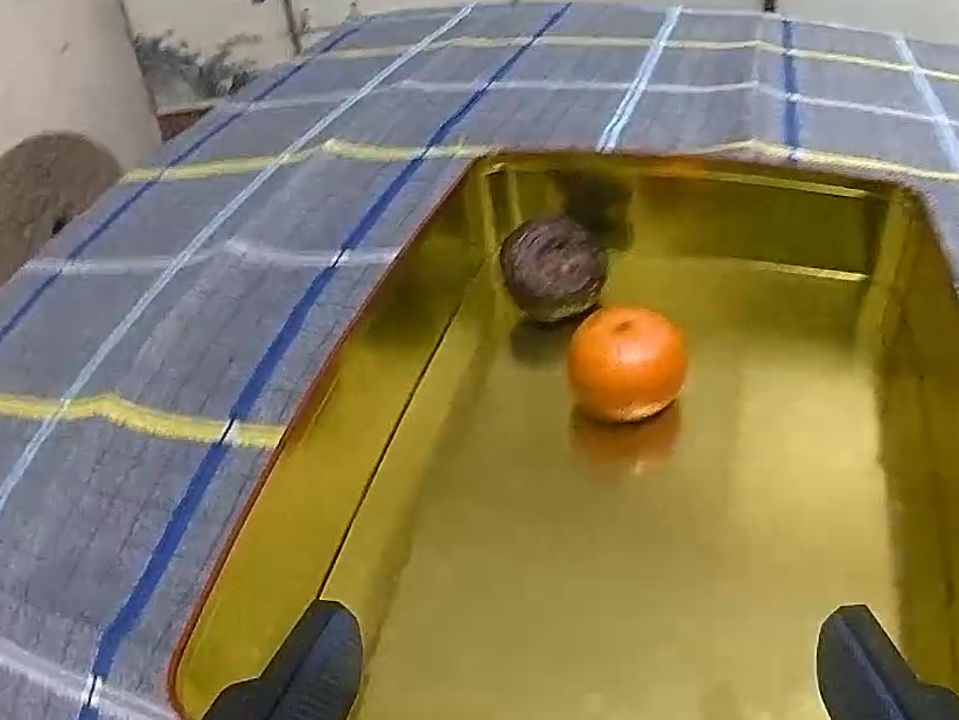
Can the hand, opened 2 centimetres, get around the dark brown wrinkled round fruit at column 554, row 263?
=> No.
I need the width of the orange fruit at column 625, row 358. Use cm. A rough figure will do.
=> Looks like 4 centimetres.
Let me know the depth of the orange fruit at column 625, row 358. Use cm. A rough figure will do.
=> 22 centimetres.
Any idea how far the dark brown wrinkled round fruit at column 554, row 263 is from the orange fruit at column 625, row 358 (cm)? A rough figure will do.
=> roughly 6 centimetres
